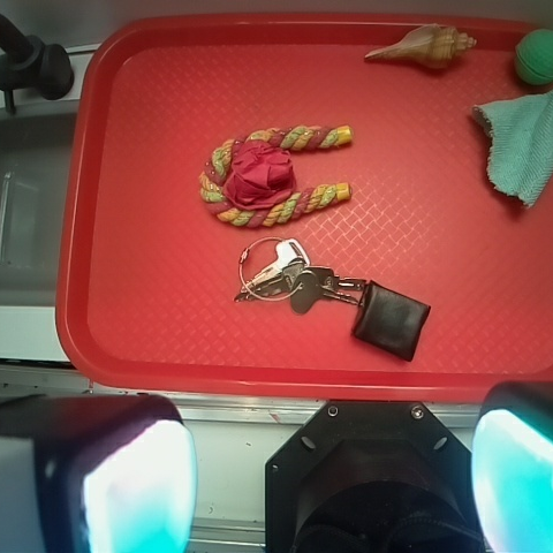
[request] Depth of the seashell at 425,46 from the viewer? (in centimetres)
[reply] 28.6cm
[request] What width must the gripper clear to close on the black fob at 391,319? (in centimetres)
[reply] 4.6cm
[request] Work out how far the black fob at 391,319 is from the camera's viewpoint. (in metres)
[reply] 0.268m
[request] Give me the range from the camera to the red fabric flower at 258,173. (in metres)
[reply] 0.278m
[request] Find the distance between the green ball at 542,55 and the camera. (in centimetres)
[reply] 27.3cm
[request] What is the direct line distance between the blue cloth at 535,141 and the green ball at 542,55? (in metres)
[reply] 0.067m
